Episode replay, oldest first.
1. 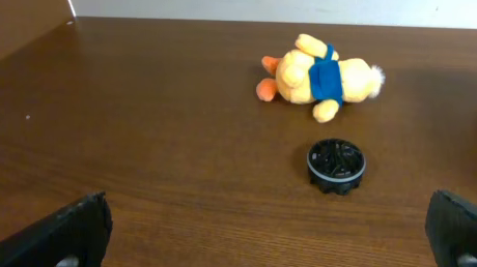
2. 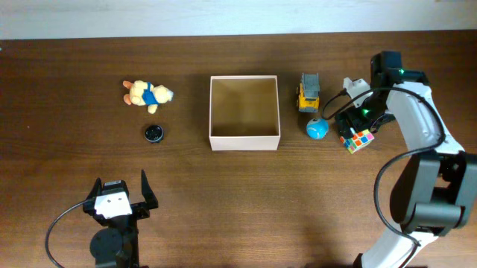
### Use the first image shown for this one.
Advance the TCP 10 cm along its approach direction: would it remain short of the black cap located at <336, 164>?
yes

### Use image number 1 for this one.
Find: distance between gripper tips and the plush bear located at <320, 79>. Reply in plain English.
Distance is 28.7 cm.

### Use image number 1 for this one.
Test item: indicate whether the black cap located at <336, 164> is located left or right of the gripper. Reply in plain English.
The answer is right.

